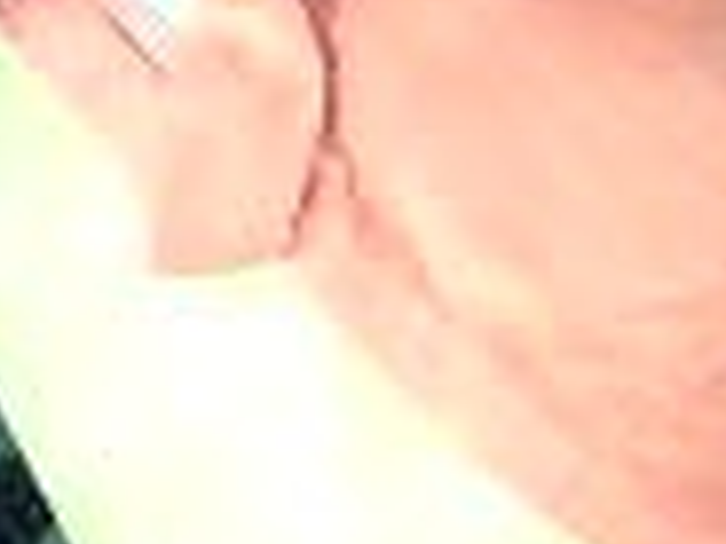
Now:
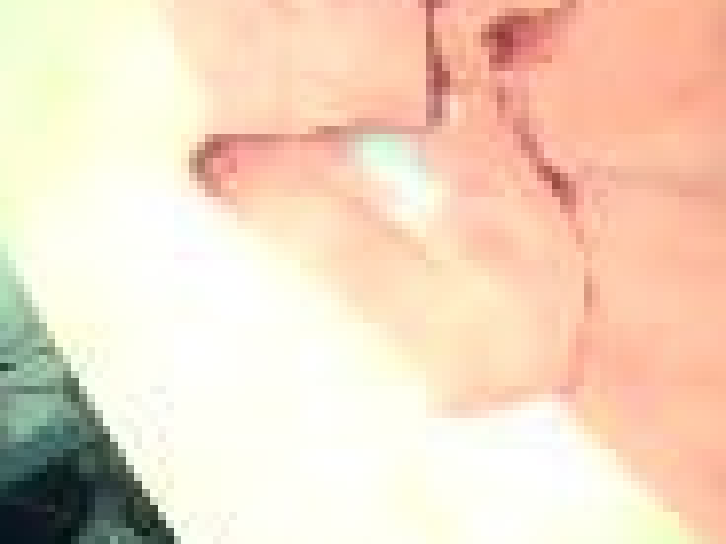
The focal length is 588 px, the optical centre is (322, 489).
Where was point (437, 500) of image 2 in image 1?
out of view
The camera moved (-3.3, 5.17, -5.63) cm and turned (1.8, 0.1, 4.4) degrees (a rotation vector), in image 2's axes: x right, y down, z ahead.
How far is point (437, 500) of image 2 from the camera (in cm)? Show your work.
In image 1: out of view, so can't triangulate
Estimated depth ≈ 26.8 cm
